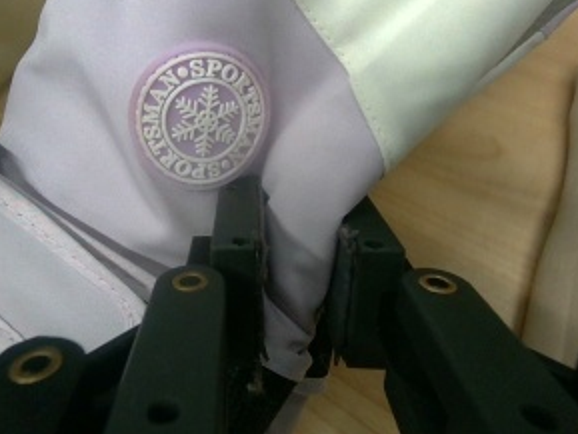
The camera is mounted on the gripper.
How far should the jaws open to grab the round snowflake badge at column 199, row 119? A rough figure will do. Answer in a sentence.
The width of the round snowflake badge at column 199, row 119 is 1 inch.

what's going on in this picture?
a black gripper is pinching a piece of pale purple and whitish fabric with a round badge on it, above a wooden surface.

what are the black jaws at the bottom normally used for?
gripping and holding things

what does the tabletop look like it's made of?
it looks like light brown wood, or something with a wood-grain finish.

